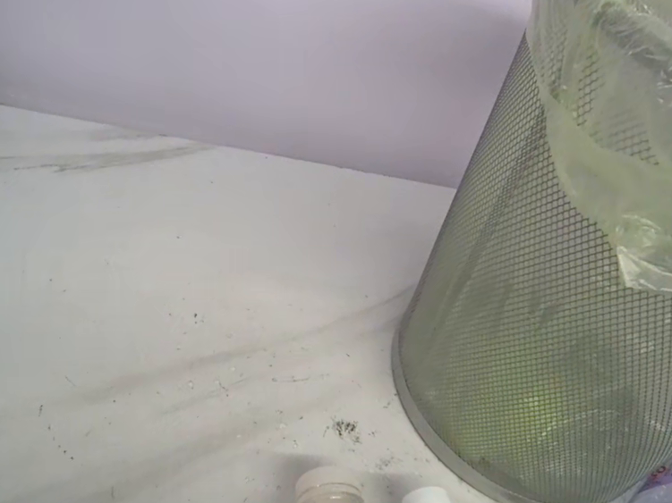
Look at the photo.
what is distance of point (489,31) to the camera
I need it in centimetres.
Roughly 61.7 centimetres
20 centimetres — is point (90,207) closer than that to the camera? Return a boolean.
False
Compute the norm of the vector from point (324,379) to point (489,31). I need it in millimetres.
Roughly 364 millimetres
